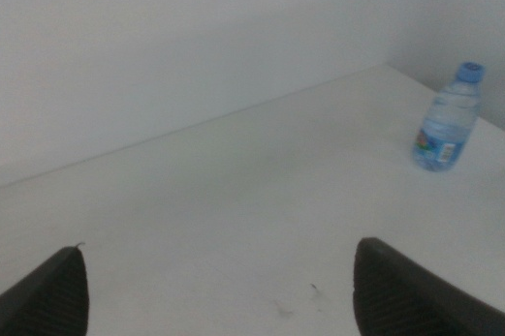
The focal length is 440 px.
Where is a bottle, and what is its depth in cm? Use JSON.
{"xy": [446, 118], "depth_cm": 59.4}
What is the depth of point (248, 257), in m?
0.542
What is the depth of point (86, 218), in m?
0.600
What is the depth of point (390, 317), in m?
0.098
